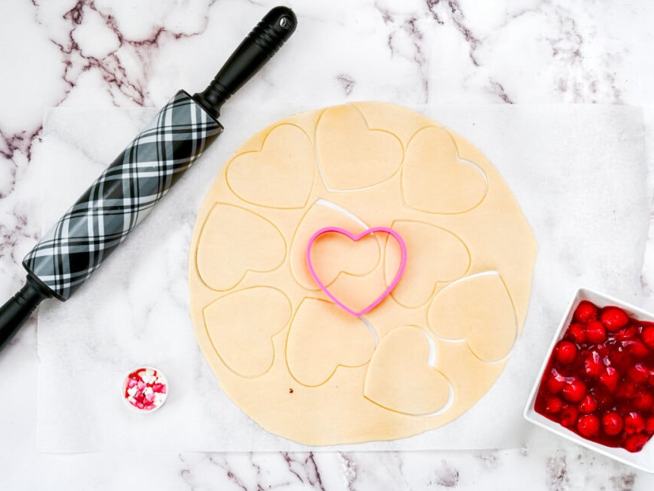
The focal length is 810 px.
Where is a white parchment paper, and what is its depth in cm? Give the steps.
Position in the image: (152, 286)
Edge pixels: (38, 337), (649, 200)
Size in pixels = sqrt((649 - 38)^2 + (337 - 200)^2) = 626 px
Physical size: about 54.4 cm
Distance from the camera = focal length * physical size / size in pixels = 810 * 54.4 / 626 = 70.4 cm
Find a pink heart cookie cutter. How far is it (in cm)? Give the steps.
Position in the image: (355, 239)
Edge pixels: (305, 259), (405, 267)
Size in pixels = sqrt((405 - 305)^2 + (267 - 259)^2) = 100 px
Physical size: about 8.5 cm
Distance from the camera = focal length * physical size / size in pixels = 810 * 8.5 / 100 = 68.8 cm
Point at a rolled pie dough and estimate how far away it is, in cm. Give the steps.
Position in the image: (396, 337)
Edge pixels: (219, 382), (496, 172)
Size in pixels = sqrt((496 - 219)^2 + (382 - 172)^2) = 348 px
Physical size: about 30.0 cm
Distance from the camera = focal length * physical size / size in pixels = 810 * 30.0 / 348 = 69.8 cm
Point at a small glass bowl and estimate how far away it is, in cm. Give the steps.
Position in the image: (146, 388)
Edge pixels: (123, 401), (165, 378)
Size in pixels = sqrt((165 - 123)^2 + (401 - 378)^2) = 48 px
Physical size: about 4.1 cm
Distance from the camera = focal length * physical size / size in pixels = 810 * 4.1 / 48 = 69.2 cm
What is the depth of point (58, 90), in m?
0.72
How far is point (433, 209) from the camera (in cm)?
70.6
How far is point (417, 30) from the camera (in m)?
0.72
